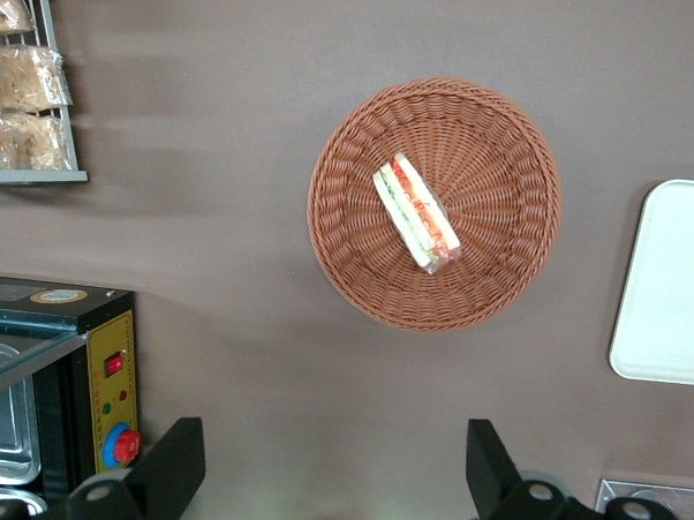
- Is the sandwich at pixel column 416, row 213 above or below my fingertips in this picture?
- Above
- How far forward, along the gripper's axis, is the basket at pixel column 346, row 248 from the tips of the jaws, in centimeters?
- 41.9 cm
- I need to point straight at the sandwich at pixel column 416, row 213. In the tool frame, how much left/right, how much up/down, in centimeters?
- 6.3 cm right, 7.2 cm up
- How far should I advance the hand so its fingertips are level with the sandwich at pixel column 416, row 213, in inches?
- 13.3 in
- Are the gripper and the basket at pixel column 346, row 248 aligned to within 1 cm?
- No
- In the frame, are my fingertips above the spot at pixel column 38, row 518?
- Yes
